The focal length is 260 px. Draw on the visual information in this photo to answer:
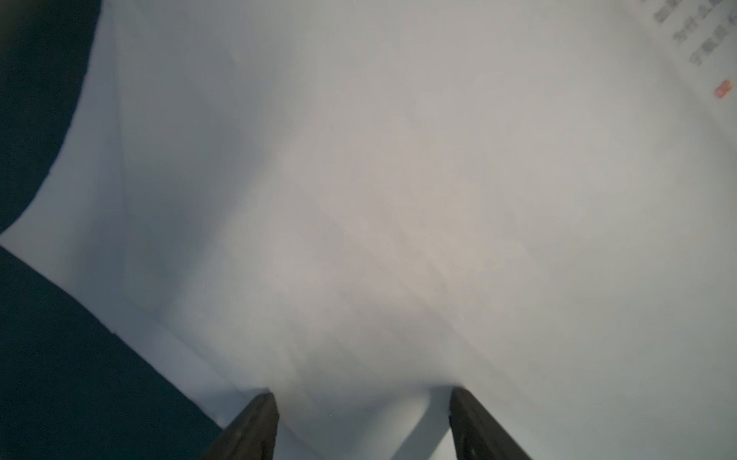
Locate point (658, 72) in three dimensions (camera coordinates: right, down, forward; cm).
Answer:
(7.7, -4.1, 6.8)

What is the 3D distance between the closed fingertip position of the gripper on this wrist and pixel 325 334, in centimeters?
2.5

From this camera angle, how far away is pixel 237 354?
0.293ft

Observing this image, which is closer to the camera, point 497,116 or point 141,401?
point 497,116

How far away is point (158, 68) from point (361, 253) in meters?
0.079

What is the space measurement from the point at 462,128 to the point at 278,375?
0.095 metres

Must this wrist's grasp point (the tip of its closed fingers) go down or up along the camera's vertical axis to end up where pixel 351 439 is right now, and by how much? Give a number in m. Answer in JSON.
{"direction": "down", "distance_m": 0.019}

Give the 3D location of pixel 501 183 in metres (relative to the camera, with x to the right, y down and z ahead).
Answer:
(0.039, -0.014, 0.074)

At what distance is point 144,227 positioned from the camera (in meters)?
0.084

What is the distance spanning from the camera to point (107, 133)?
0.079 metres

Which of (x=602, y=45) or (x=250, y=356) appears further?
(x=250, y=356)

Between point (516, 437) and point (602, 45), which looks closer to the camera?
point (602, 45)

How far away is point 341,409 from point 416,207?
7.2cm

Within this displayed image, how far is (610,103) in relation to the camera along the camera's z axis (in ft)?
0.226

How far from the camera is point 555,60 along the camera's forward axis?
0.222 ft

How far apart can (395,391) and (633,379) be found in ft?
0.262

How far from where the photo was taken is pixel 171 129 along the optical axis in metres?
0.078

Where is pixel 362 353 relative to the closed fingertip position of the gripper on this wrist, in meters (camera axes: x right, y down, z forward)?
(-0.001, -0.013, -0.006)

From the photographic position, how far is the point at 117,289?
8.7 cm

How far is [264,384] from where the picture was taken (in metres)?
0.091

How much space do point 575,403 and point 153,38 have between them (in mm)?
173

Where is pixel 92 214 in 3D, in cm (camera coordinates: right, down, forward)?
(-8.8, -0.7, 8.3)

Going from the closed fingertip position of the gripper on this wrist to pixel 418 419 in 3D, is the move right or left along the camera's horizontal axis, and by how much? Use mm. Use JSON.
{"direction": "right", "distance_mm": 19}

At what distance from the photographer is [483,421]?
71 mm

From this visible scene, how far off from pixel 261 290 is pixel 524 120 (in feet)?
0.300
